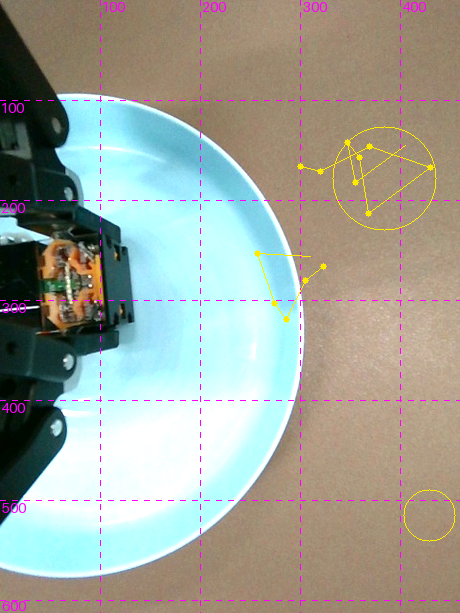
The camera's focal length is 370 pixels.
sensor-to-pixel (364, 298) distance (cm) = 15
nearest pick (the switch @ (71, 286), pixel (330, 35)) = switch @ (71, 286)
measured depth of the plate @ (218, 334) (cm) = 15
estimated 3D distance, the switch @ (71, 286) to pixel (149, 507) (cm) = 9
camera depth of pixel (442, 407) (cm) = 15
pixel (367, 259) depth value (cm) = 15
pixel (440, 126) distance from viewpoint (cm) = 15
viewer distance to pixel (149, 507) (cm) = 15
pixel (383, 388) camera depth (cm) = 15
